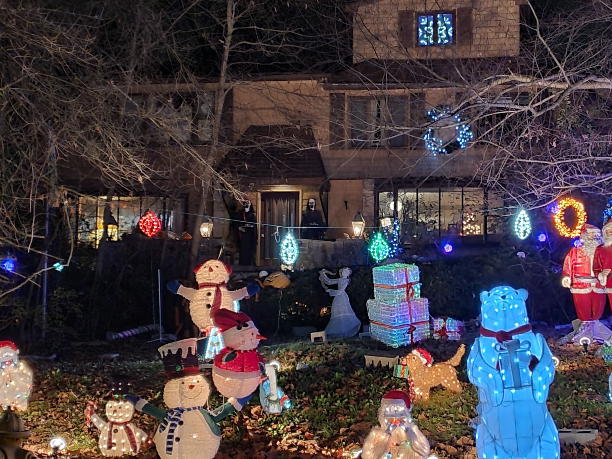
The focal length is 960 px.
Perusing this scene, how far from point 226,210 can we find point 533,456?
75.5 ft

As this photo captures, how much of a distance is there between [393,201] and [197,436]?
80.1 feet

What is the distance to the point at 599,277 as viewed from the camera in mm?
13548

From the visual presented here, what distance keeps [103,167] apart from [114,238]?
14.8 meters

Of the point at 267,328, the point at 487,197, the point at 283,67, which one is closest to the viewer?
the point at 267,328

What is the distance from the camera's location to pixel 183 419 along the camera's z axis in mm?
8092

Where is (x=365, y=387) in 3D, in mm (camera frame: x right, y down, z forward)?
(713, 1885, 11403)

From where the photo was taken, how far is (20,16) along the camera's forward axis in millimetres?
11689

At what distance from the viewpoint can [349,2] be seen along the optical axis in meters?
21.5

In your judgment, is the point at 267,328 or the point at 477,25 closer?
the point at 267,328

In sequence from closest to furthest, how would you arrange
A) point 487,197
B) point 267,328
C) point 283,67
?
point 267,328, point 487,197, point 283,67

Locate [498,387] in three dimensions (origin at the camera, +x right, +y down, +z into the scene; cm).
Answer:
(147, 120, 719)

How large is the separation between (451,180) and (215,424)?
2323 cm

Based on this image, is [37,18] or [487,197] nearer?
[37,18]

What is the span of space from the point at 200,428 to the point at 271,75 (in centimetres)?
2291

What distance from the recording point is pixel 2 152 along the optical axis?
12025 millimetres

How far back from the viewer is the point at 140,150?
13912 millimetres

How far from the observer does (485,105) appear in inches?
427

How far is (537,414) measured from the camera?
7223mm

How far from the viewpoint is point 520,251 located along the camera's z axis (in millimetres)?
19651

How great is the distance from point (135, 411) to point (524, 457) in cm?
366

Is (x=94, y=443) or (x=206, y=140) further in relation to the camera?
(x=206, y=140)

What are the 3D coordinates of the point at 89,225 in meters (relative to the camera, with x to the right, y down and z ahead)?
(-6.70, -0.09, 30.99)
